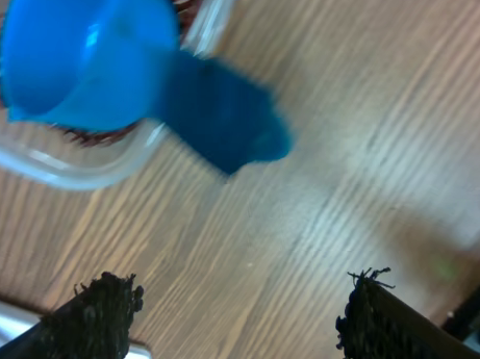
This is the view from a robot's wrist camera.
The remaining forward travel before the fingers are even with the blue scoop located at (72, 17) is 12.6 cm.
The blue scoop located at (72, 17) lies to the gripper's left.
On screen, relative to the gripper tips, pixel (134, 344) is lower.
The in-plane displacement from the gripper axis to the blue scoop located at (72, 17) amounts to 9.3 cm left and 7.1 cm up.
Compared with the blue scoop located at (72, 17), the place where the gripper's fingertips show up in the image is lower.
